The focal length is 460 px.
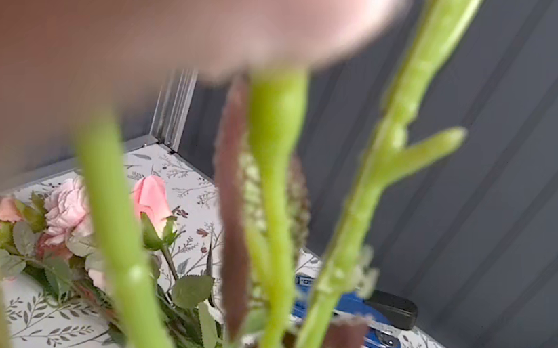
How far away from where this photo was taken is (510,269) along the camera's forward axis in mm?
602

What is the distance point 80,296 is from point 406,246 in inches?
17.39

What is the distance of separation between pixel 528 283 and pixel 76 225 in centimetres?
53.8

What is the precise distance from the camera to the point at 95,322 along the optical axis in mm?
400

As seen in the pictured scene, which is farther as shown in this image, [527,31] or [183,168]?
[183,168]

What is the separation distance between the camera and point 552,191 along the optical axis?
56.6 cm

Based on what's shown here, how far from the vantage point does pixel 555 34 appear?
0.54 m

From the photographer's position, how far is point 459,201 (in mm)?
612

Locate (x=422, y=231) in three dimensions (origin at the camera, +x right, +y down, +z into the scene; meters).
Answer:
(0.189, 0.078, 0.642)

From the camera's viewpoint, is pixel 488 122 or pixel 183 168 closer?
pixel 488 122

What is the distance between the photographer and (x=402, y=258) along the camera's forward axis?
662 millimetres

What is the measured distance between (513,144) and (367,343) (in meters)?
0.27

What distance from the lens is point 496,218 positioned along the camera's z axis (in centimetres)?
59.8

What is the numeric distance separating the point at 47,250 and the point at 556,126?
544 mm

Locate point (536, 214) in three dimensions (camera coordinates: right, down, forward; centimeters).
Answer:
(29.8, 5.0, 57.8)

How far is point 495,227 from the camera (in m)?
0.60

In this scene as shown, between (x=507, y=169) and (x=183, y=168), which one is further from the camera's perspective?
(x=183, y=168)
